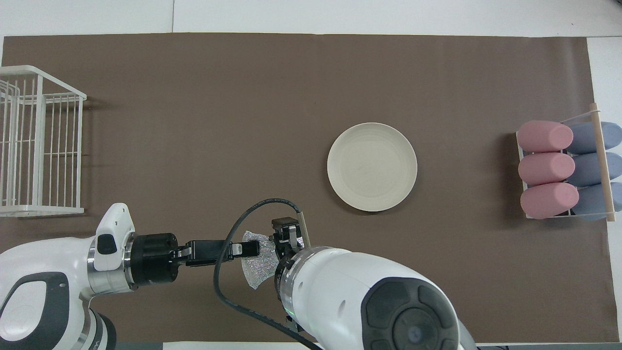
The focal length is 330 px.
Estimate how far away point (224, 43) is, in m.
0.89
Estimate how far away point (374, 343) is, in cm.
20.7
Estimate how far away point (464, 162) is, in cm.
85.9
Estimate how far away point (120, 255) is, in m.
0.45
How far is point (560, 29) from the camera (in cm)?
91.0
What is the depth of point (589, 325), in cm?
81.2
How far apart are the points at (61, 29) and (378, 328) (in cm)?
112.9
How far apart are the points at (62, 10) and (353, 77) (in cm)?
82.5
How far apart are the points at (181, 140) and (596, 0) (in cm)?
118.7
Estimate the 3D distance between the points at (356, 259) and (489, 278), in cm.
72.3
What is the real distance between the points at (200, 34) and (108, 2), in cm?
28.6
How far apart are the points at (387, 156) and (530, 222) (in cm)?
39.7
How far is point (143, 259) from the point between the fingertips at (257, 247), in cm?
16.3
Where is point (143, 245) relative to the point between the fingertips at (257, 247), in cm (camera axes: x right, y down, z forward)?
-15.6, -1.3, -4.9
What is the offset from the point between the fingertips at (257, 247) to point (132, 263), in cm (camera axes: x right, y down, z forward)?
-17.3, 1.4, -4.5
